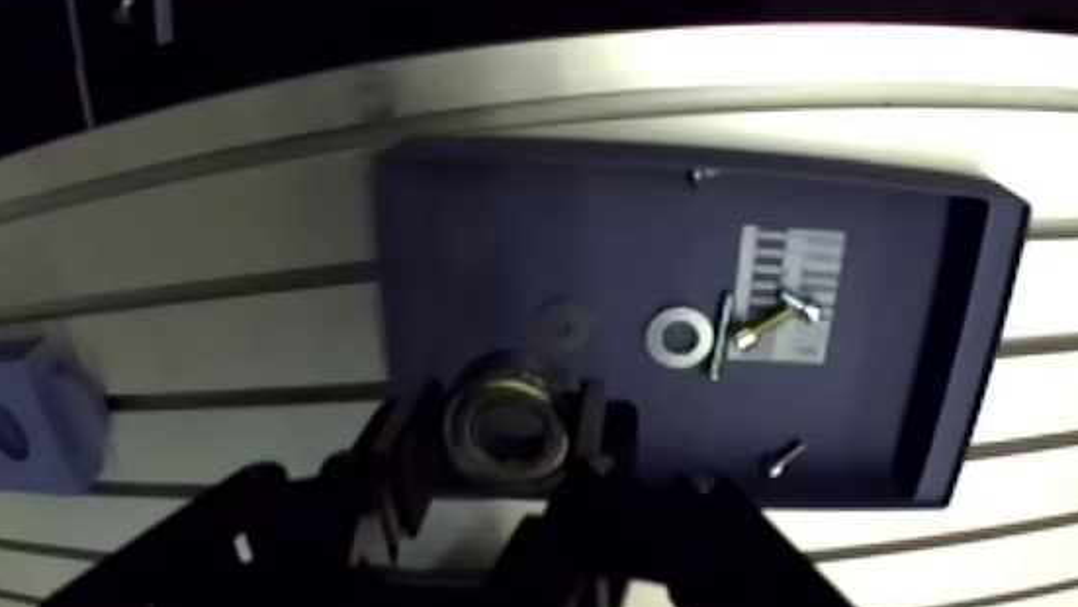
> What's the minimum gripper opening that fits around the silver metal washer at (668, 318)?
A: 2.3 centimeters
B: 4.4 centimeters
A: 2.3 centimeters
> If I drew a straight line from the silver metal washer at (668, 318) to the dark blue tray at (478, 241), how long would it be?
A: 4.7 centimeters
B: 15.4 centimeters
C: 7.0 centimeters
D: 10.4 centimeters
C: 7.0 centimeters
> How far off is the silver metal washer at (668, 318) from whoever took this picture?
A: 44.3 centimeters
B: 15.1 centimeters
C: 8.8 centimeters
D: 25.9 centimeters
D: 25.9 centimeters
